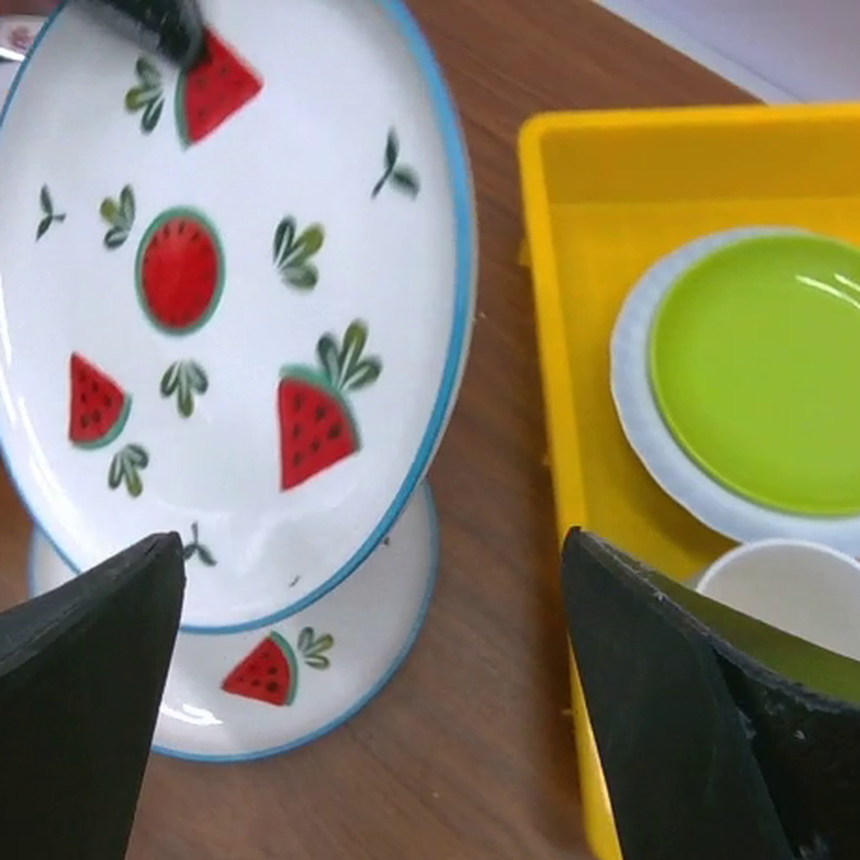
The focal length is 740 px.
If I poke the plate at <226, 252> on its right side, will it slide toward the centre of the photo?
no
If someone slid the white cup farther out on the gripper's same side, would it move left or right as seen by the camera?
right
